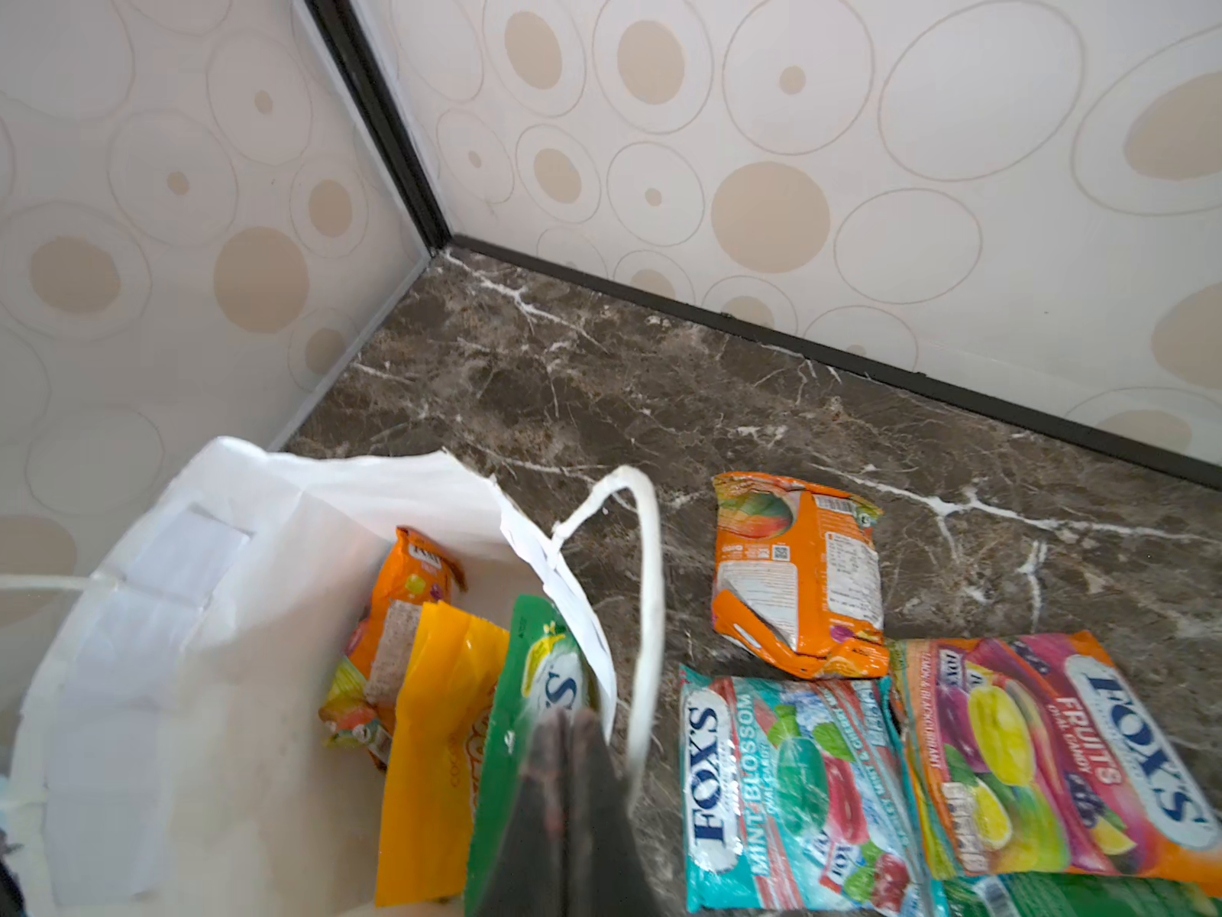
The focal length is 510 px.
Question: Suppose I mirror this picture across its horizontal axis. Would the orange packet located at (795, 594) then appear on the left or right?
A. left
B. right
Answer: B

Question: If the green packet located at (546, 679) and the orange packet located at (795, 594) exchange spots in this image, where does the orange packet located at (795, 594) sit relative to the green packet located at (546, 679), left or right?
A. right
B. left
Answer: B

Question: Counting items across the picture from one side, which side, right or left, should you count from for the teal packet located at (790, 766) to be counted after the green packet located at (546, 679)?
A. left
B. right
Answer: A

